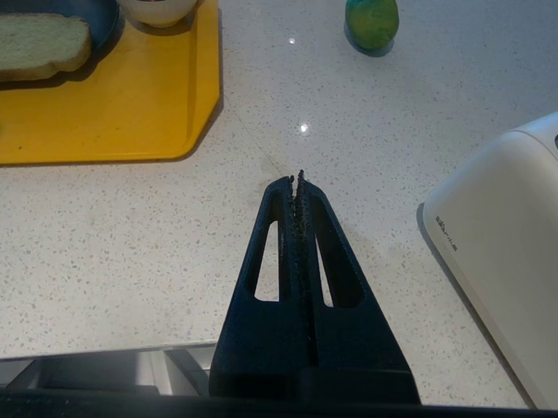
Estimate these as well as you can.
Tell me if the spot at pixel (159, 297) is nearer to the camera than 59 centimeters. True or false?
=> true
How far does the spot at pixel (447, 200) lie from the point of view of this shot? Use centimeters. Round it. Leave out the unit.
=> 33
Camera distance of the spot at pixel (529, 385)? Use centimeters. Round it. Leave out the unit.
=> 33
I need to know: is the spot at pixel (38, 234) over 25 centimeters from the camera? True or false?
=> true
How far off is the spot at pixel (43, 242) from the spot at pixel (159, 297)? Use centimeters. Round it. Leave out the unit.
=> 13
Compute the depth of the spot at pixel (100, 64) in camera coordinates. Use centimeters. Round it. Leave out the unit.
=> 45
